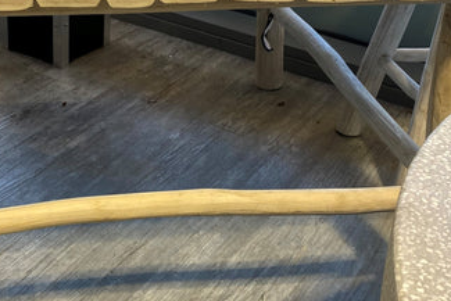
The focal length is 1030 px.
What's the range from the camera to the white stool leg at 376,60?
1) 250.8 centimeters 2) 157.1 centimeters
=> 1) 250.8 centimeters
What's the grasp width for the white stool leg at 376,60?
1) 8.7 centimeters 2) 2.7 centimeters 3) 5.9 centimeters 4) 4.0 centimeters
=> 3) 5.9 centimeters
